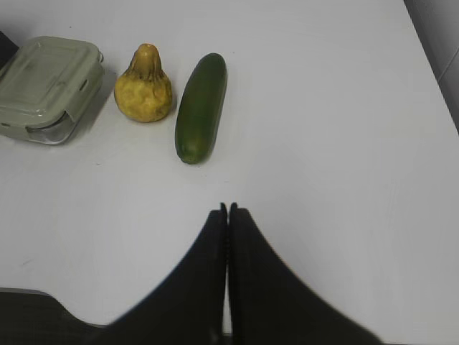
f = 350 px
What distance along the pointing axis separates the jaws from the cucumber in cm? Roughly is fine. Write numbers in words. Answer: Thirty centimetres
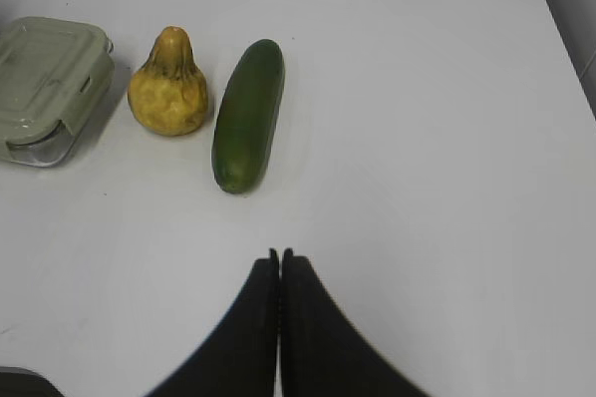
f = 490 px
What distance along the pointing axis separates the jaws from the cucumber in cm? Roughly is fine. Write numbers in words. Answer: Thirty centimetres
